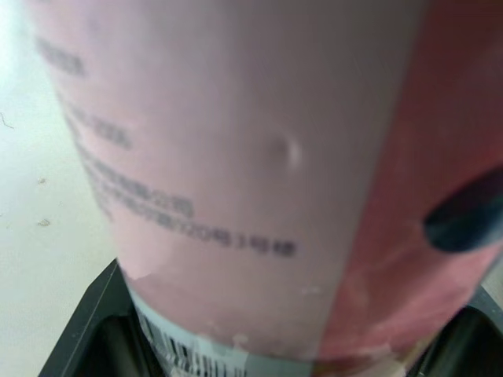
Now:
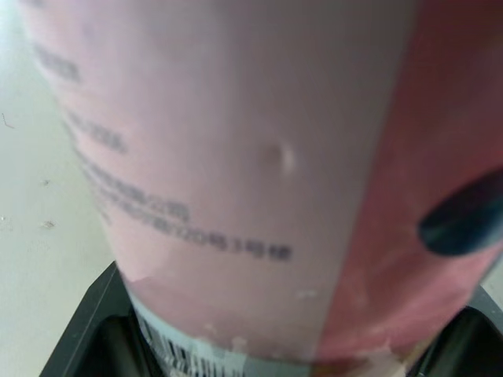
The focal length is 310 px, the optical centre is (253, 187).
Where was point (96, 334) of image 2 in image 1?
on the gripper
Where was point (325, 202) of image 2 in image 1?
[338, 191]
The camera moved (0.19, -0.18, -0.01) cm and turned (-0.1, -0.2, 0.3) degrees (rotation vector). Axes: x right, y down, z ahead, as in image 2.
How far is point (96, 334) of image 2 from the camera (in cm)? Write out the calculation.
In image 1: it moves with the camera, so can't triangulate
Depth ≈ 5.9 cm
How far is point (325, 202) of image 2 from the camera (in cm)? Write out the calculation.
In image 1: (338, 191)
Lens distortion: small
Without the rotation = (338, 191) rotated by (0.1, 0.2, -0.3) degrees = (339, 190)
Disparity in x = 339 - 325 = 14 px
Pixels from centre = 339 - 253 = 86 px
Depth = (focal length * move right - pixels from centre * move ahead) / disparity = (310 * 0.19 - 86 * (-0.01)) / 14 = (58.9 - (-0.86)) / 14 = 59.76 / 14 = 4.3 cm
